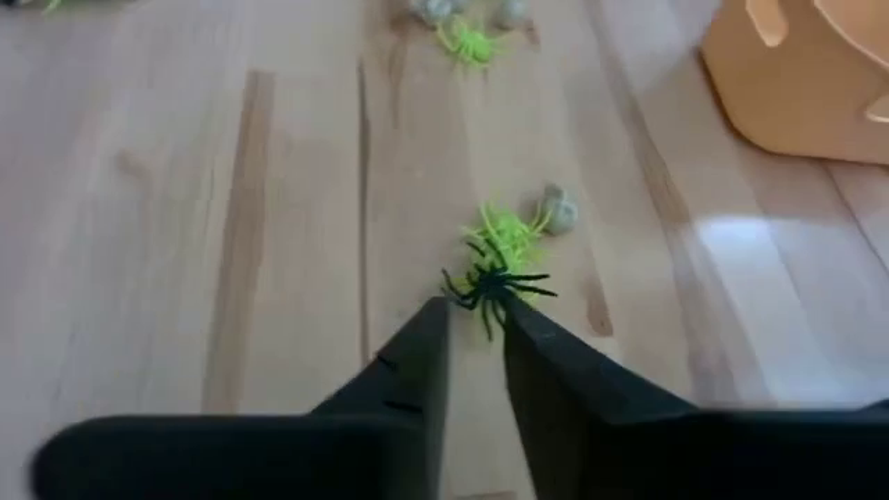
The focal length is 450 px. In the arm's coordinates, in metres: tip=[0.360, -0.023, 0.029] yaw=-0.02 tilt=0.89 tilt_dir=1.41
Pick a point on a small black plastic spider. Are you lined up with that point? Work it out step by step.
Small black plastic spider: pixel (489, 289)
Where the gripper would land, going straight down: (454, 362)
Offset right in the image ≈ 0.012 m
Offset up in the image ≈ 0.024 m
Image right, in the arm's axes = (cos(yaw), sin(yaw)) = (cos(-0.02), sin(-0.02)) = (1.000, -0.020)
Image up, in the arm's axes = (-sin(yaw), cos(yaw)) = (0.020, 1.000)
Move = offset right · image right + offset up · image up = 0.012 · (1.000, -0.020) + 0.024 · (0.020, 1.000) = (0.012, 0.024) m
Goal = tip + move = (0.360, -0.023) + (0.012, 0.024) = (0.372, 0.001) m
Length of the move = √(0.012² + 0.024²) = 0.027 m
Lined up (within 0.02 m)? 0.027 ≥ 0.02, so no
